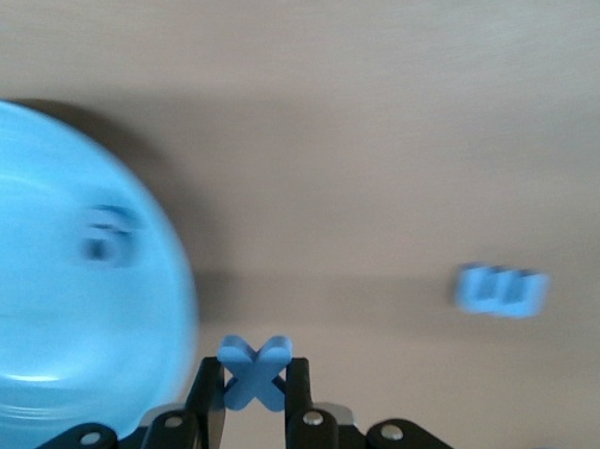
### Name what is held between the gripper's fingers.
a blue X-shaped letter

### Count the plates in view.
one plate

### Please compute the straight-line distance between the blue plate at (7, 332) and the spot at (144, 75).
15.6cm

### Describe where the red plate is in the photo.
The plate at the left side of the photo is blue, not red.

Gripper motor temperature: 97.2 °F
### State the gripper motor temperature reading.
97.2 °F

